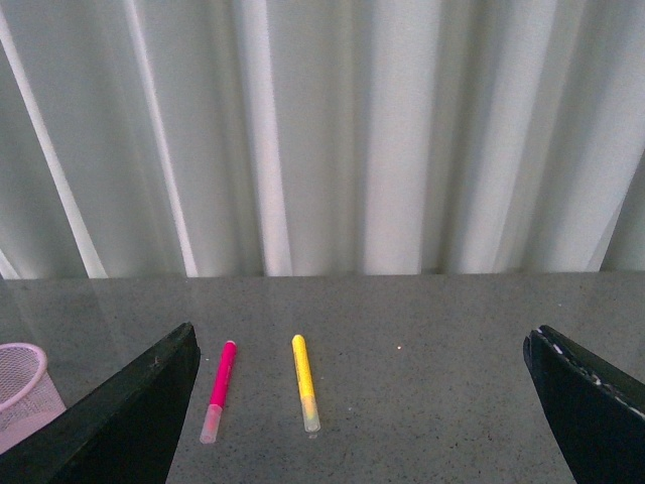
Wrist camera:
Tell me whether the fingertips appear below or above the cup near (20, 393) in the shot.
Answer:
above
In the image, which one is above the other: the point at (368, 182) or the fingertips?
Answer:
the point at (368, 182)
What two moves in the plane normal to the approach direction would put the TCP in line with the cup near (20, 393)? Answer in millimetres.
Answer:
255 mm to the left, 196 mm down
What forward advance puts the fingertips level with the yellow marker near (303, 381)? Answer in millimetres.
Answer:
approximately 238 mm
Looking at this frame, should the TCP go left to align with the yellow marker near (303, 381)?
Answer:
yes
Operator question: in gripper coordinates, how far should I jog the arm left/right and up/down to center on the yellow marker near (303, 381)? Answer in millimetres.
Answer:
30 mm to the left, 286 mm down
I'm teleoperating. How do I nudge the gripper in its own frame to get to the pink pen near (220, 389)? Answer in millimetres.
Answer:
123 mm to the left, 288 mm down, 227 mm forward
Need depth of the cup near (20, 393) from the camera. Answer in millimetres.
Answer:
approximately 324 mm
